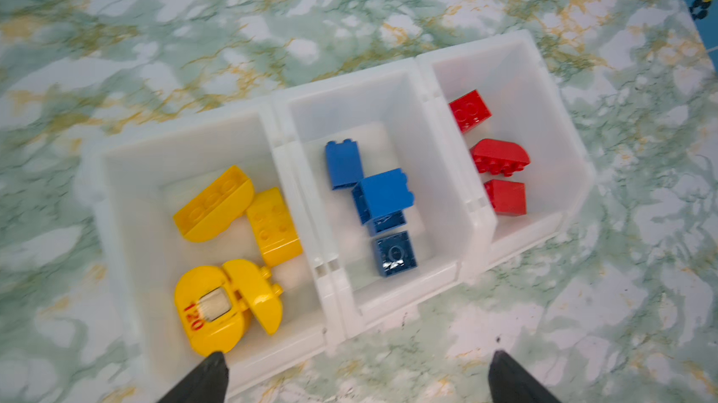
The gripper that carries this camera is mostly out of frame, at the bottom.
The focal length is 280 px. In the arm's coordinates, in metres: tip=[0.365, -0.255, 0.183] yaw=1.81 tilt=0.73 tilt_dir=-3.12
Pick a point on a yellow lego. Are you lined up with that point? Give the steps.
Yellow lego: at (267, 212)
Going straight down, the gripper lands at: (321, 318)
Offset right in the image ≈ -0.046 m
Offset up in the image ≈ 0.080 m
Image right, in the arm's axes = (cos(yaw), sin(yaw)) = (cos(1.81), sin(1.81)) = (-0.237, 0.972)
Image up, in the arm's axes = (-sin(yaw), cos(yaw)) = (-0.972, -0.237)
Move = offset right × image right + offset up × image up = -0.046 × (-0.237, 0.972) + 0.080 × (-0.972, -0.237) = (-0.067, -0.064) m
Target = tip + move = (0.365, -0.255) + (-0.067, -0.064) = (0.298, -0.319) m
Distance to move = √((-0.067)² + (-0.064)²) = 0.093 m
Lined up (within 0.02 m)? 0.093 ≥ 0.02, so no
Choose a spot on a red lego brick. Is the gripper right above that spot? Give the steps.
Red lego brick: at (506, 193)
Going straight down, the gripper lands at: (321, 318)
Offset right in the image ≈ 0.186 m
Offset up in the image ≈ 0.105 m
Image right, in the arm's axes = (cos(yaw), sin(yaw)) = (cos(1.81), sin(1.81)) = (-0.237, 0.972)
Image up, in the arm's axes = (-sin(yaw), cos(yaw)) = (-0.972, -0.237)
Move = offset right × image right + offset up × image up = 0.186 × (-0.237, 0.972) + 0.105 × (-0.972, -0.237) = (-0.146, 0.156) m
Target = tip + move = (0.365, -0.255) + (-0.146, 0.156) = (0.219, -0.099) m
Distance to move = √((-0.146)² + 0.156²) = 0.214 m
Lined up (within 0.02 m)? 0.214 ≥ 0.02, so no
